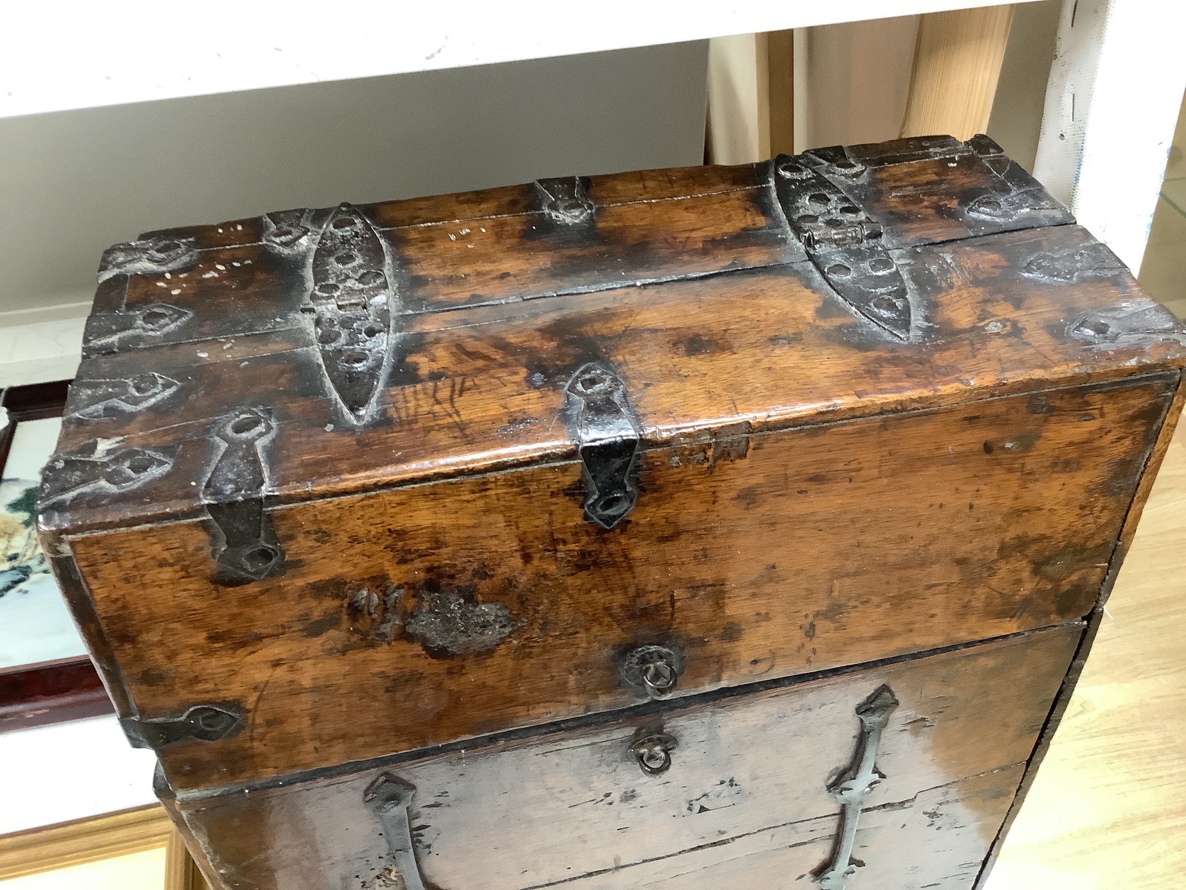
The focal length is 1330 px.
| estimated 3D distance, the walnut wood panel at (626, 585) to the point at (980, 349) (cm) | 25 |
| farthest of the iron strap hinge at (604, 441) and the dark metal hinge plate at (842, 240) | dark metal hinge plate |
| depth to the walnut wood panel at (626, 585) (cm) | 79 |
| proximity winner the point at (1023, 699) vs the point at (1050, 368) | point at (1050, 368) |
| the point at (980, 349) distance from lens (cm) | 77 |
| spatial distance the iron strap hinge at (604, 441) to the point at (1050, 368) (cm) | 26 |
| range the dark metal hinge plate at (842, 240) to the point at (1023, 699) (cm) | 35 |
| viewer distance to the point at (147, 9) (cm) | 70 |
